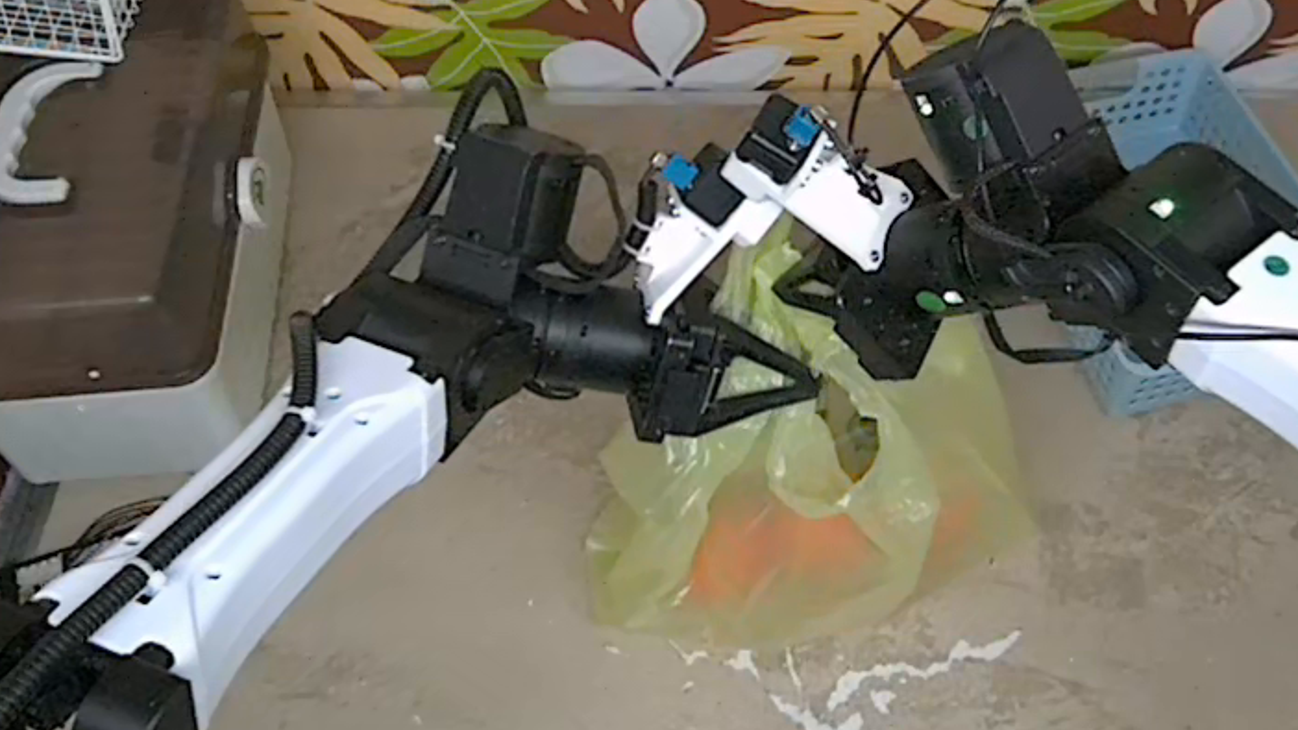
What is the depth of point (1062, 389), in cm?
85.4
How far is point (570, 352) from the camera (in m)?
0.69
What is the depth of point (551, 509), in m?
0.97
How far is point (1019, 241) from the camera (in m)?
0.60
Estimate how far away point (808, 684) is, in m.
0.90
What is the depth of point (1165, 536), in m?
0.96
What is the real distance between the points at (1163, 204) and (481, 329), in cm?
30.1
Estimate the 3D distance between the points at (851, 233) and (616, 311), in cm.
13.2
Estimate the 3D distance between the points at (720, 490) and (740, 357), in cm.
9.9
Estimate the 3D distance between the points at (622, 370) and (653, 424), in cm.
3.3
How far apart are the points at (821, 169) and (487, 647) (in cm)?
45.4
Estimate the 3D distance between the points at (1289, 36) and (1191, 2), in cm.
10.4
